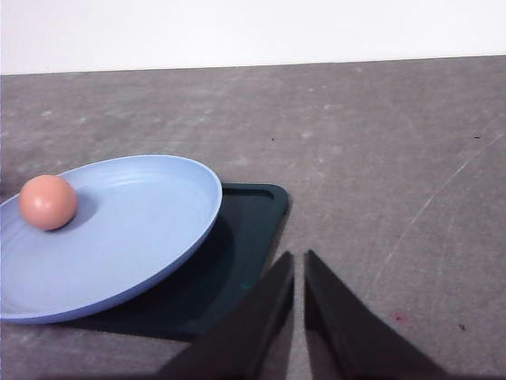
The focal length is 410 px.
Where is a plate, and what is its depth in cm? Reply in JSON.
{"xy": [173, 221], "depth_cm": 34.3}
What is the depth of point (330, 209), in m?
0.356
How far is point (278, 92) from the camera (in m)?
0.607
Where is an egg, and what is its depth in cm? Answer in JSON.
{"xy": [48, 203], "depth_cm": 32.8}
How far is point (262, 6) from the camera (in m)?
0.672
